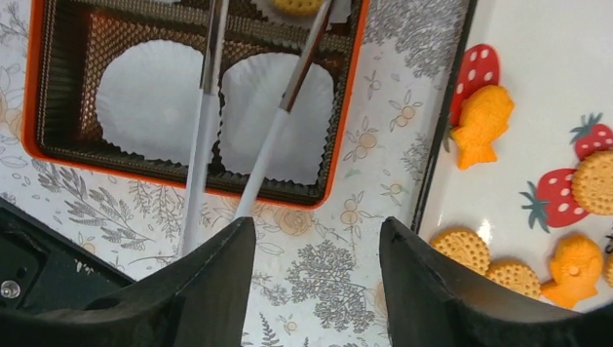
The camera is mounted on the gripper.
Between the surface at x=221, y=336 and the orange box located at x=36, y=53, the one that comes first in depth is the surface at x=221, y=336.
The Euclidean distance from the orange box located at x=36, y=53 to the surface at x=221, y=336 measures 0.25 meters.
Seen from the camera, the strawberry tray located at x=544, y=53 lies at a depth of 0.30 meters.
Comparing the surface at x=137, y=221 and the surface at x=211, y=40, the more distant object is the surface at x=137, y=221.
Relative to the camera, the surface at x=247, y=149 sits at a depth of 0.31 meters.
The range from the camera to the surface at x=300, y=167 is 0.32 meters.
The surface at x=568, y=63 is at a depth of 0.30 meters.
